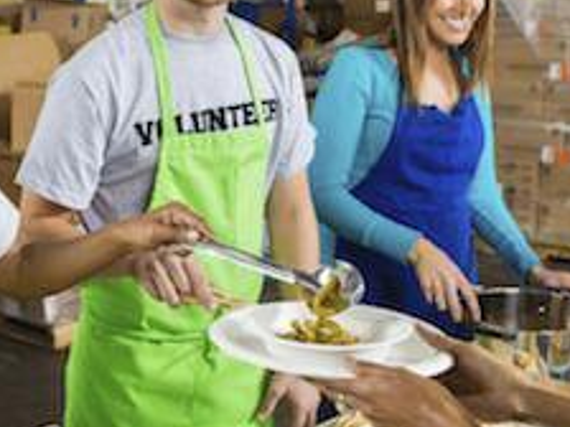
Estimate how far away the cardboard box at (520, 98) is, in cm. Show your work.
Edge pixels: (491, 95), (543, 95)
True span ≈ 27.8 cm
Span in the image = 543 − 491 = 52 px
Focal length ≈ 1020 px
Distance = focal length × true span ÷ span in the image = 1020 × 27.8 ÷ 52 = 545.3 cm
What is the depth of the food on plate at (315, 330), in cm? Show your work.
Edge pixels: (282, 334), (357, 339)
True span ≈ 11.2 cm
Span in the image = √((357 − 282)² + (339 − 334)²) = 75 px
Distance = focal length × true span ÷ span in the image = 1020 × 11.2 ÷ 75 = 152.3 cm
